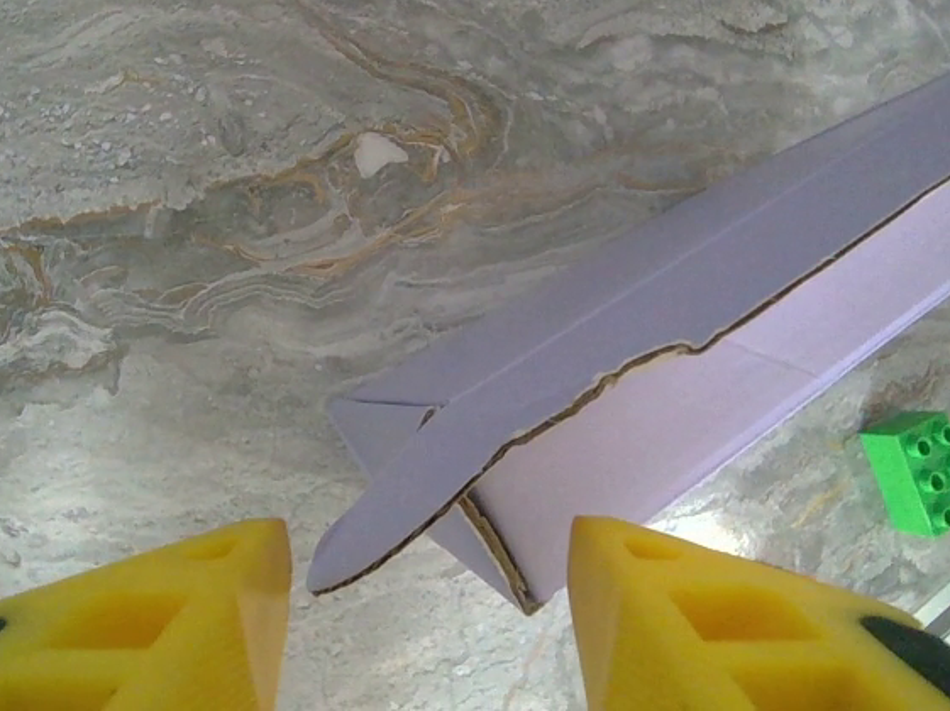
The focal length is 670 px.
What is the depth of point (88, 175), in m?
0.244
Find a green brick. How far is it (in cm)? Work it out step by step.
Pixel: (908, 447)
Edge pixels: (905, 413), (905, 530)
Span in the image = 530 - 413 = 117 px
Actual span ≈ 5.3 cm
Distance = focal length · actual span / span in the image = 670 · 5.3 / 117 = 30.4 cm
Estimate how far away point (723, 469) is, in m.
0.289
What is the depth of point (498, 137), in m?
0.285
